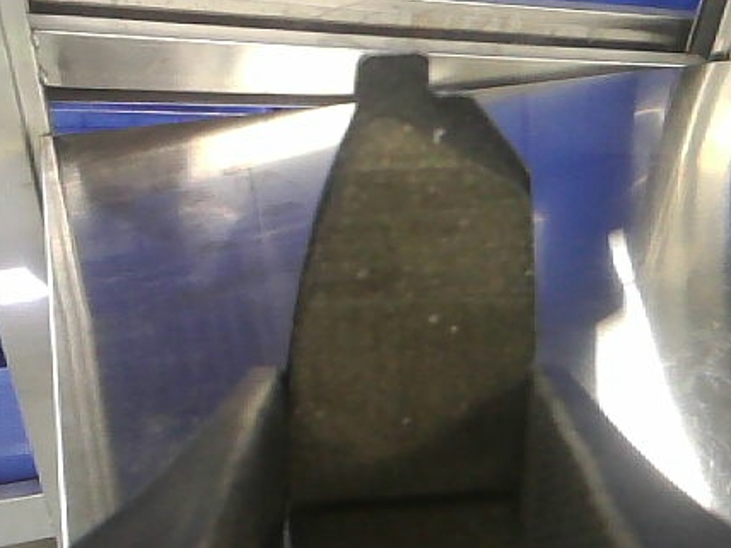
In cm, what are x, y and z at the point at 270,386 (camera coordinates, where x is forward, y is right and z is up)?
(11.2, -1.2, -1.5)

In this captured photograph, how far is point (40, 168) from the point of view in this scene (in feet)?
1.827

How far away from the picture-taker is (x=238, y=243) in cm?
50.0

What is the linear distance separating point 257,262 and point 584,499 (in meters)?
0.410

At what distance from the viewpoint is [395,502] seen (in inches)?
4.56

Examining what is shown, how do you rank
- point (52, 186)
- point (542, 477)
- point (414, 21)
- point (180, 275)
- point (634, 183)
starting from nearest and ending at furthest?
point (542, 477) → point (180, 275) → point (52, 186) → point (634, 183) → point (414, 21)

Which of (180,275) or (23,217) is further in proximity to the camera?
(23,217)

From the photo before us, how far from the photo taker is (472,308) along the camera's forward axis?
0.111 m

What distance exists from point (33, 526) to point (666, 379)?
68.5cm

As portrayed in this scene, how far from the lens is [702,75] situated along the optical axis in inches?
28.37

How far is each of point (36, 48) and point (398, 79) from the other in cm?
49.6

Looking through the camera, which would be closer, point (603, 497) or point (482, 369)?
point (603, 497)

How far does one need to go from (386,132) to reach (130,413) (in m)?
0.317

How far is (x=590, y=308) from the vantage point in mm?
473

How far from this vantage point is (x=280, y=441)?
0.359 feet

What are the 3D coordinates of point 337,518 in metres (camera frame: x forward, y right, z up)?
(0.116, -0.004, -0.033)

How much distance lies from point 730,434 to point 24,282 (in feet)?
1.645

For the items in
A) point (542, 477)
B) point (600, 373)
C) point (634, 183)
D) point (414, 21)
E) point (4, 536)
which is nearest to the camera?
point (542, 477)

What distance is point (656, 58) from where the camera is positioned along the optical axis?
747 millimetres

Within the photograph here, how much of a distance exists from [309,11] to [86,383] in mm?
349

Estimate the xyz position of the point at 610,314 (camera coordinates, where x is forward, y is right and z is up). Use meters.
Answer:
(0.470, 0.138, -0.023)

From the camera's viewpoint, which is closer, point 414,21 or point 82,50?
point 82,50

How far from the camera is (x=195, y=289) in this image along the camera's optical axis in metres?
0.466
